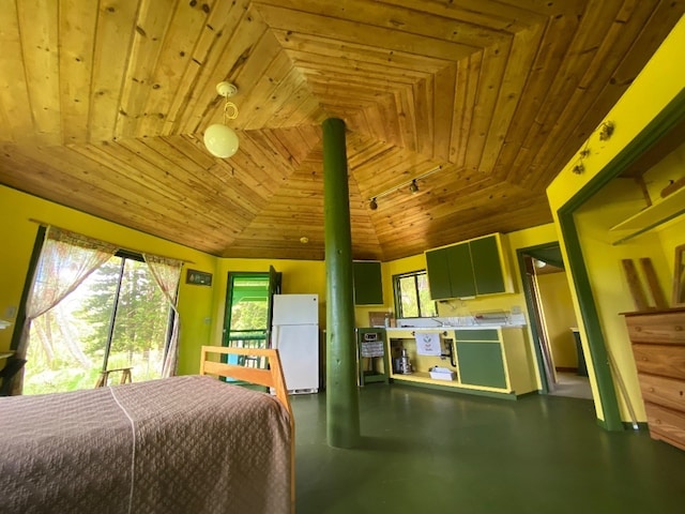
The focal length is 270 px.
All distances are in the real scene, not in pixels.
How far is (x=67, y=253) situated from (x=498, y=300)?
5.41 meters

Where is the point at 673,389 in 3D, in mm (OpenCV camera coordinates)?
(2333, 931, 1930)

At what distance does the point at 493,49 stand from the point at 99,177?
3.65 m

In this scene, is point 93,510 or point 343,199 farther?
point 343,199

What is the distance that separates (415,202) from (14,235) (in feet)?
14.5

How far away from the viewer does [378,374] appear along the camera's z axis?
184 inches

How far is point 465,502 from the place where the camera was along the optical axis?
4.86ft

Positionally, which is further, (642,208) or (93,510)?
(642,208)

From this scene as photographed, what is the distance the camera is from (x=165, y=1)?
152 centimetres

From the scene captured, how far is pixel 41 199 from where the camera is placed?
108 inches

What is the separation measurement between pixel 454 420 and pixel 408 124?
2.97 m

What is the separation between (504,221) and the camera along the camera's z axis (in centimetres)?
388

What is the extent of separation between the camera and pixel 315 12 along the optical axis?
65.2 inches

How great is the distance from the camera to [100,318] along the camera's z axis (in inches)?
128

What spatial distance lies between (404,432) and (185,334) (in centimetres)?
347

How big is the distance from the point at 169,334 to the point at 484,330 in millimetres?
4420

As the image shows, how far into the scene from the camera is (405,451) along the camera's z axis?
6.86ft

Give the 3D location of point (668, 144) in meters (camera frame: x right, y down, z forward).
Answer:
(2.64, -0.92, 2.22)

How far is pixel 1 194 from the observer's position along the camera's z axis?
2436 mm

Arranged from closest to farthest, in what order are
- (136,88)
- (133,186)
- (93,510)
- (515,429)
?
1. (93,510)
2. (136,88)
3. (515,429)
4. (133,186)

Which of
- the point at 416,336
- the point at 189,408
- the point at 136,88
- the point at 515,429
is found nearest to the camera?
the point at 189,408

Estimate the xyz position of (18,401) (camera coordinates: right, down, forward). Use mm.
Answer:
(-1500, 667, 1270)

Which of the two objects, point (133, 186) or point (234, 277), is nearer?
point (133, 186)
